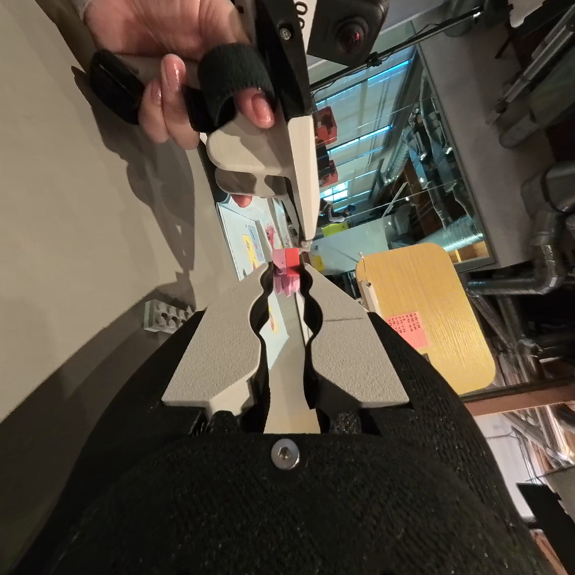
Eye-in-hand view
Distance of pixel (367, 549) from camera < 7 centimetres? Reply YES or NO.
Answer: YES
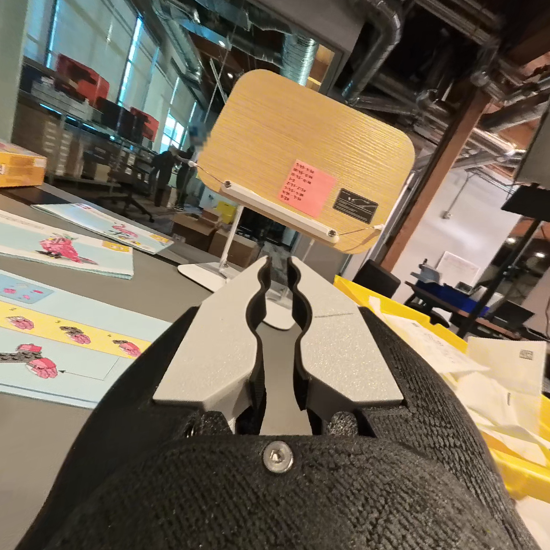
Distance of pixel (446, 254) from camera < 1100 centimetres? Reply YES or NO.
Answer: YES
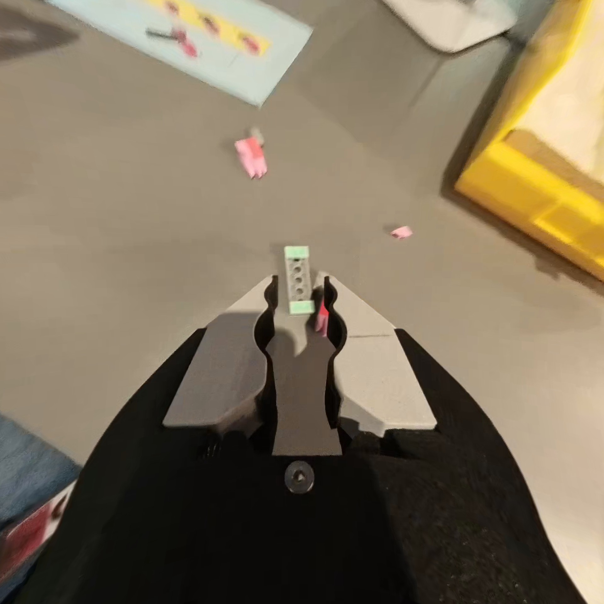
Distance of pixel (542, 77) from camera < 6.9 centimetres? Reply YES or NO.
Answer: NO
